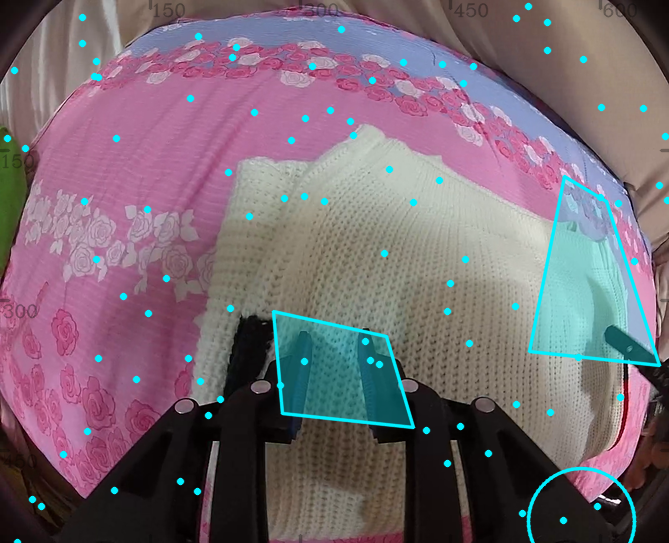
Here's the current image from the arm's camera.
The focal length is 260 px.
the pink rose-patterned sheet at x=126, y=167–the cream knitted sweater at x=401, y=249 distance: 0.223 metres
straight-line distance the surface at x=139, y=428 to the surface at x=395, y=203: 0.215 metres
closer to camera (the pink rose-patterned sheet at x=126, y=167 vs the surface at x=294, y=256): the surface at x=294, y=256
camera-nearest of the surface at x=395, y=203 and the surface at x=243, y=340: the surface at x=243, y=340
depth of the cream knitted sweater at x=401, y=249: 0.138 metres
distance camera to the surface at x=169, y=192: 0.147 metres
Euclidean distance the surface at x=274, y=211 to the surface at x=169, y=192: 0.088 metres
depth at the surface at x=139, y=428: 0.101 metres
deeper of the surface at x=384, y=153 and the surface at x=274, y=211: the surface at x=384, y=153
